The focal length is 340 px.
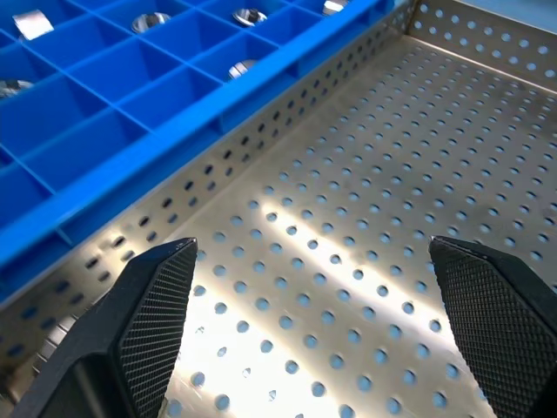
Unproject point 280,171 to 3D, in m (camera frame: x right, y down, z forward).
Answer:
(0.005, -0.028, 0.255)

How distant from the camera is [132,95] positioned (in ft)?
0.721

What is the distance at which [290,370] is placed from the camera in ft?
0.579

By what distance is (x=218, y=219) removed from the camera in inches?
8.93

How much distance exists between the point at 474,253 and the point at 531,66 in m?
0.336

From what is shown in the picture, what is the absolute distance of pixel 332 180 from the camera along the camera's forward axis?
25.2 cm

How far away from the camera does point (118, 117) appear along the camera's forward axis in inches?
8.49

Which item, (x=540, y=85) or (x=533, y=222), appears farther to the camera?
(x=540, y=85)

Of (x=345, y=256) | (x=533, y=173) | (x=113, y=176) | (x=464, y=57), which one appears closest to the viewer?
(x=113, y=176)

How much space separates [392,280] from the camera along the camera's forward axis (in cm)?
20.7

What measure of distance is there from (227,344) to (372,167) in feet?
0.538

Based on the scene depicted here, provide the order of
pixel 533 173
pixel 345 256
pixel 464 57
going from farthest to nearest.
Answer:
pixel 464 57
pixel 533 173
pixel 345 256

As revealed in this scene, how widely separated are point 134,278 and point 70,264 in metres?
0.112

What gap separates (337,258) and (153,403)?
160mm

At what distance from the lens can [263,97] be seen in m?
0.230

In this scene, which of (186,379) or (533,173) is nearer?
(186,379)

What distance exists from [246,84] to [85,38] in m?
0.164

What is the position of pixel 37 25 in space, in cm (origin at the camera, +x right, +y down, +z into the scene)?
(-18.5, -14.4, 26.8)

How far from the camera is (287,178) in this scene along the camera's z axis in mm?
250

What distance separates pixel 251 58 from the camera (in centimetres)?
28.9

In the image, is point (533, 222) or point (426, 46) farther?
point (426, 46)

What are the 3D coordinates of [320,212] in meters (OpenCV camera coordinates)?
(0.032, 0.002, 0.235)

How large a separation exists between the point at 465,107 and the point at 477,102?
0.019 metres
